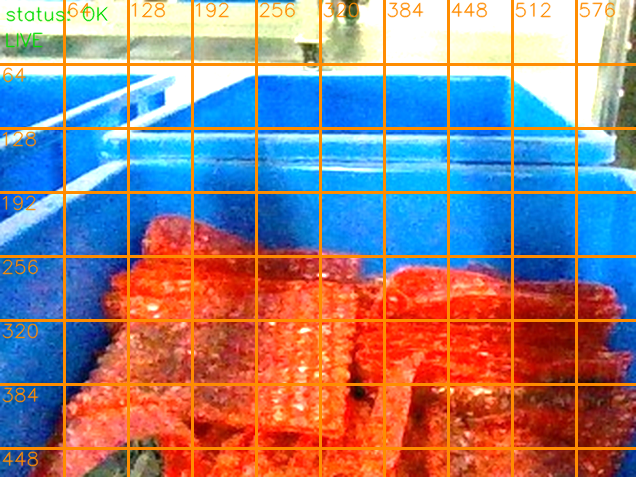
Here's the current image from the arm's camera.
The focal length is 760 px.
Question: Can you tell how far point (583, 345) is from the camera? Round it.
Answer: 41cm.

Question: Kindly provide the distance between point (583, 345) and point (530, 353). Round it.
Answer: 3cm.

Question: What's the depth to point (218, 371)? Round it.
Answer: 39cm.

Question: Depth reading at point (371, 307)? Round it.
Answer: 45cm.

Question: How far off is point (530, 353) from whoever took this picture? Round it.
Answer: 40cm.

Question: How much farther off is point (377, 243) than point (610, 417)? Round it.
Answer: 14cm.

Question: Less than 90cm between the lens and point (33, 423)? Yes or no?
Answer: Yes.

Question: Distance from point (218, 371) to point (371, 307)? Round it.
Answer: 10cm.

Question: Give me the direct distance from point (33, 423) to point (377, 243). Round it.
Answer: 24cm.

